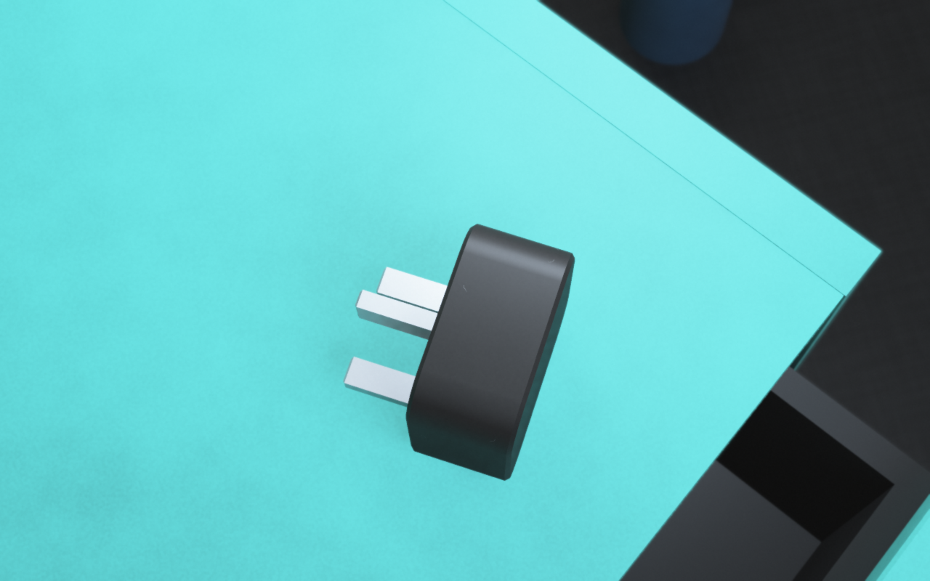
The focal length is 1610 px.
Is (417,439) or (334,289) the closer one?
(417,439)

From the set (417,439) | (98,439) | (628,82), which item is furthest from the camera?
(628,82)

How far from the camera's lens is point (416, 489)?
0.360m

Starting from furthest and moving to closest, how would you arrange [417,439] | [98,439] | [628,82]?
[628,82] > [98,439] > [417,439]

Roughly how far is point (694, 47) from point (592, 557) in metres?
0.794

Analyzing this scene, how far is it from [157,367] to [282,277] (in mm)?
35

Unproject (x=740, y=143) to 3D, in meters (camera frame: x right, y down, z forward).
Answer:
(0.190, -0.101, 1.107)

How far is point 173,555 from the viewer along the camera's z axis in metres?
0.356

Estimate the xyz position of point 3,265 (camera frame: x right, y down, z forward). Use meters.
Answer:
(-0.108, -0.006, 0.377)

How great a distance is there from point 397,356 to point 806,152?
784 mm

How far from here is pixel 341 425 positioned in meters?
0.364

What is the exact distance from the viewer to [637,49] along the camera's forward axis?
1126 millimetres

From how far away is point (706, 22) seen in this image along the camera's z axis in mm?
1073

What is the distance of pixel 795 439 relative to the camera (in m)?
0.422

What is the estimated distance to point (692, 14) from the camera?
1056mm

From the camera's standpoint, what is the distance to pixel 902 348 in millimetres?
1061

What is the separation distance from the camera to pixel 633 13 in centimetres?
109.0

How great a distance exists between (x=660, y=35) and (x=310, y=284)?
75.3 centimetres

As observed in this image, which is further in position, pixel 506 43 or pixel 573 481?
pixel 506 43

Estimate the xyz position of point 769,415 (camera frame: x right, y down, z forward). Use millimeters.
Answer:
(80, 33, 421)

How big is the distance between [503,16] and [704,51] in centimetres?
74.8

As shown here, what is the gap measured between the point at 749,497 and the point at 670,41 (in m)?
0.651
